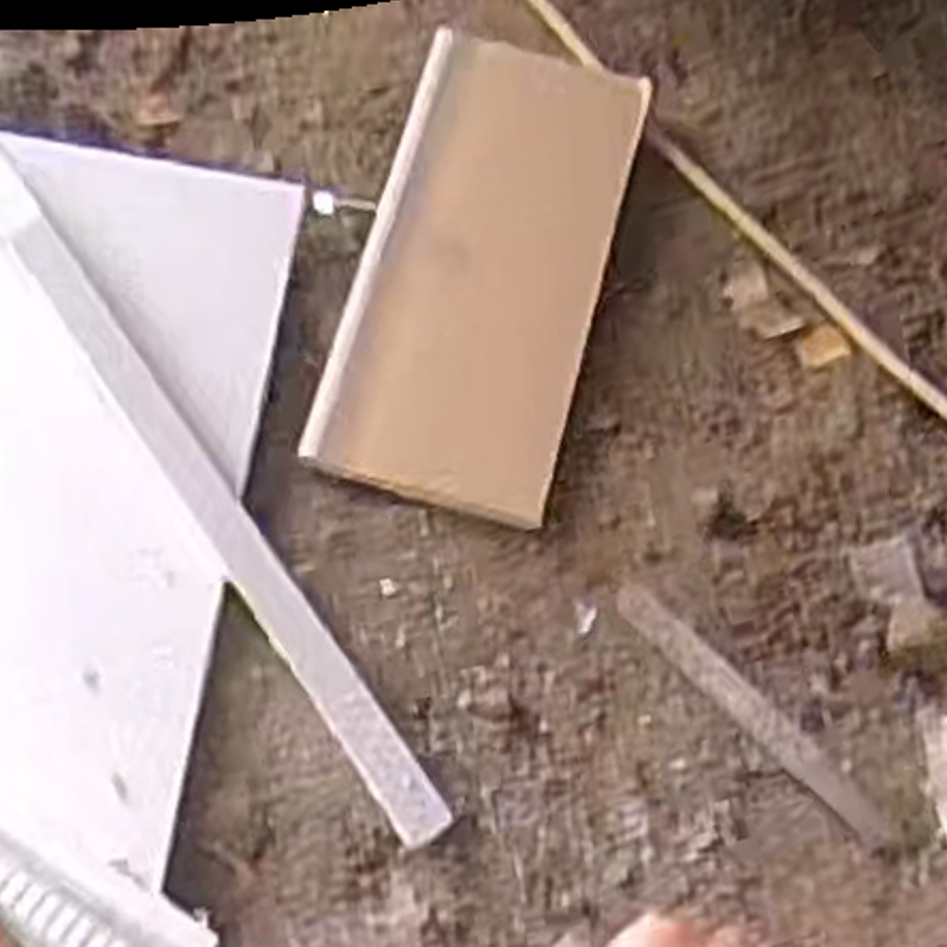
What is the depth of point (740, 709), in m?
0.60
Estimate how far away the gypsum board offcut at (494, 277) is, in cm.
64.8
